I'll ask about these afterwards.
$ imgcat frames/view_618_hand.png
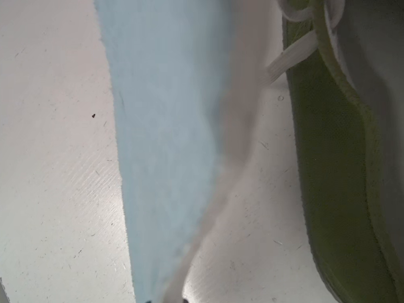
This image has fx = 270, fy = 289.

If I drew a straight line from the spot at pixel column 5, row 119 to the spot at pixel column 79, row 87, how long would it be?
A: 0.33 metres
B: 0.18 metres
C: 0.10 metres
C

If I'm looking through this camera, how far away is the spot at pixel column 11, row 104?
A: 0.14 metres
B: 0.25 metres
B

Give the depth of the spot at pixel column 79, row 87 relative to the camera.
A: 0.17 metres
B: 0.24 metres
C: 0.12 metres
B

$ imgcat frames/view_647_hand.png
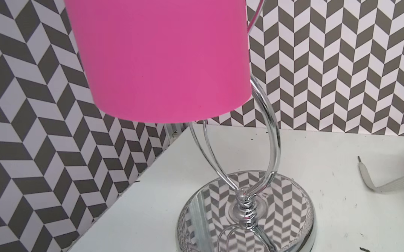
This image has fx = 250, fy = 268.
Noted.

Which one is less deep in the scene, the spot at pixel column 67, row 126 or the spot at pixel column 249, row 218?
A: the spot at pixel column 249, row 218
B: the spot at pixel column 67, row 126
A

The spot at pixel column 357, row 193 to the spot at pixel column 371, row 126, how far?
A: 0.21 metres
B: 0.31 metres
A

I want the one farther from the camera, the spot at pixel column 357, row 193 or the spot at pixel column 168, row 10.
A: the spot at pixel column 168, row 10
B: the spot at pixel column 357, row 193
B

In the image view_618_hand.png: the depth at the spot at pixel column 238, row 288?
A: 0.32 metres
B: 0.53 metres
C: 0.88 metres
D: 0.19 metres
D

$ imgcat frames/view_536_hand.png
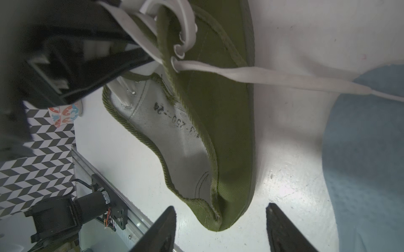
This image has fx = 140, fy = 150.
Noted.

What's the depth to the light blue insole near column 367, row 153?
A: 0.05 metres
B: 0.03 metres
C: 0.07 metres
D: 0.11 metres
D

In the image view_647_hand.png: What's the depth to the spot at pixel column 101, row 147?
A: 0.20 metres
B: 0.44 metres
B

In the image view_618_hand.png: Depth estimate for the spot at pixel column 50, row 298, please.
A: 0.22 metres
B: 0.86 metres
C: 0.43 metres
A

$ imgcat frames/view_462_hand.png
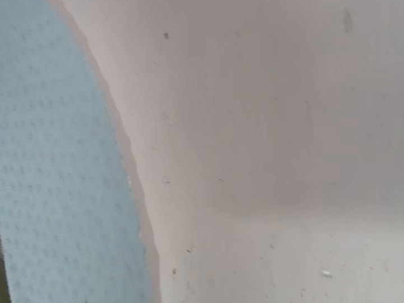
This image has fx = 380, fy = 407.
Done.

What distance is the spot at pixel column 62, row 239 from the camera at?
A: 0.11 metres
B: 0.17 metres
A

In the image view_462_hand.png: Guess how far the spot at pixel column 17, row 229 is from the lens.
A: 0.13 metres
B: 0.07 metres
A

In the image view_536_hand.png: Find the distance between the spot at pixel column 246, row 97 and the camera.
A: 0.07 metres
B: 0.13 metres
B

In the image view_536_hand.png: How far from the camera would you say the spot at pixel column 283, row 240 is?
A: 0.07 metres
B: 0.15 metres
A

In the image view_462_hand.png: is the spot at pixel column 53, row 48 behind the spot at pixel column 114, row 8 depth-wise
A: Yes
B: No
B

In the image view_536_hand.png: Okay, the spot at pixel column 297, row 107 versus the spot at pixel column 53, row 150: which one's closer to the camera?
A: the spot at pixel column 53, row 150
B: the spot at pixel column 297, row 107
B

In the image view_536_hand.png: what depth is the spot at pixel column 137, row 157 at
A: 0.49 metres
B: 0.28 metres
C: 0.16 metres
B

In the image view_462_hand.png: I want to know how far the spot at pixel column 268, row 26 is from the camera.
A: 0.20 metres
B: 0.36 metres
A

